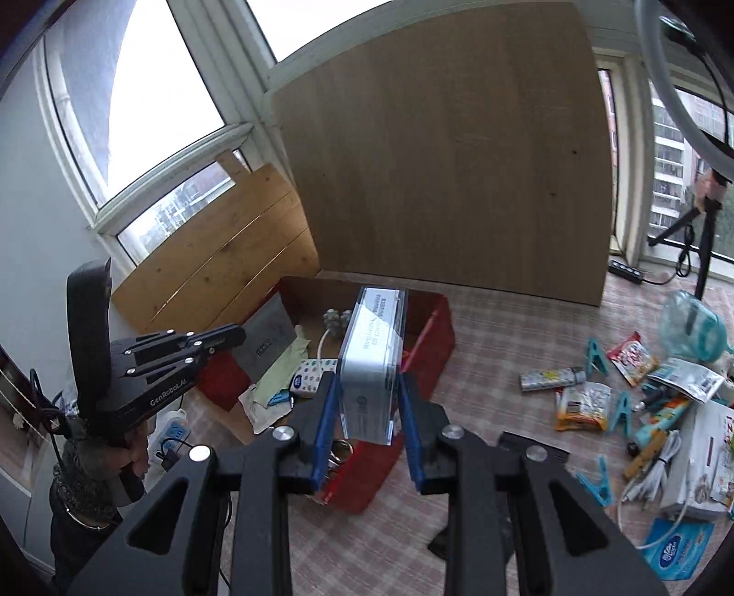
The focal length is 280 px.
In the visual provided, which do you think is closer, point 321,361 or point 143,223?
point 321,361

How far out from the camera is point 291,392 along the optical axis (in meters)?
0.36

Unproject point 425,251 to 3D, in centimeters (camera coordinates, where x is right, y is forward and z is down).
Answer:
(9.0, 43.4, -8.6)

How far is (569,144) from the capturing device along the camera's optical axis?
0.22m

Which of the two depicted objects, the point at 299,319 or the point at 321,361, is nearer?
the point at 321,361

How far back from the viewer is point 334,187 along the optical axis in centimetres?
46.7

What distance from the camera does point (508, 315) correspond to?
352 mm

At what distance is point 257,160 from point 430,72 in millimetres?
459

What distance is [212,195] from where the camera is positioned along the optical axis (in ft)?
1.66

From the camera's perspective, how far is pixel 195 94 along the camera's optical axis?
0.42 m

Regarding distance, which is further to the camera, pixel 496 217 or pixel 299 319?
pixel 299 319

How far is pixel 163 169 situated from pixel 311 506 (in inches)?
23.44

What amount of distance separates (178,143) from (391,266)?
53.4 centimetres

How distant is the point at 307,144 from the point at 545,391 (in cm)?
52.8

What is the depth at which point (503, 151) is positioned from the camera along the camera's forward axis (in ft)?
0.91

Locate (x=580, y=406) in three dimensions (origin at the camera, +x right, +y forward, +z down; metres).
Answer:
(0.219, 0.216, 0.104)

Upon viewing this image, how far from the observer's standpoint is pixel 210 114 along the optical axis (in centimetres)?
46.6

